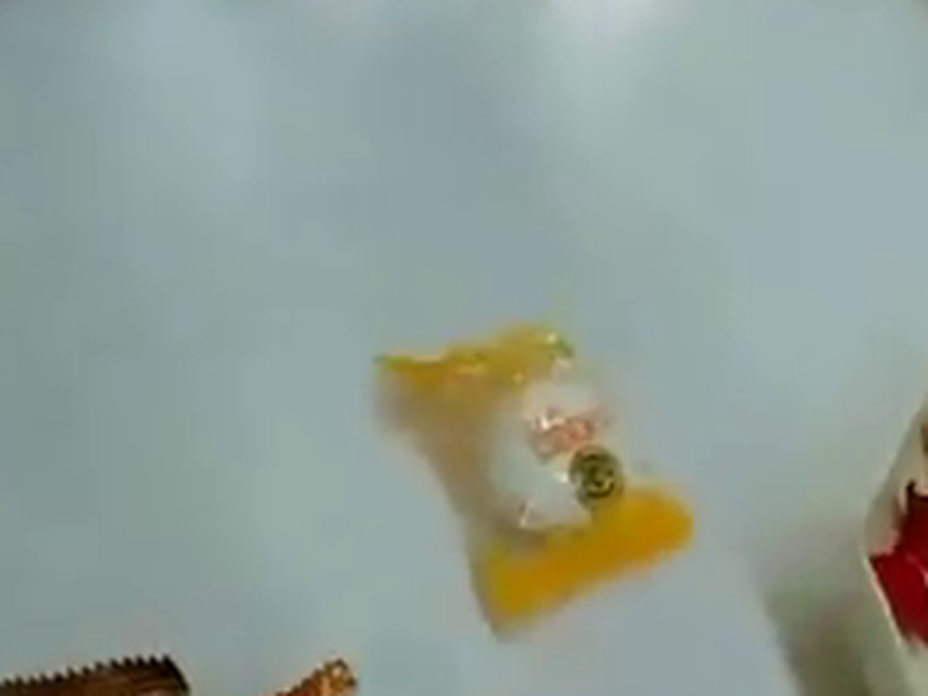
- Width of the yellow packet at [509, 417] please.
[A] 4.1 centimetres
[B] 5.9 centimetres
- [A]
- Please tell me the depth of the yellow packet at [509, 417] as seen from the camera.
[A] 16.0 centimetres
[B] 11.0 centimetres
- [A]
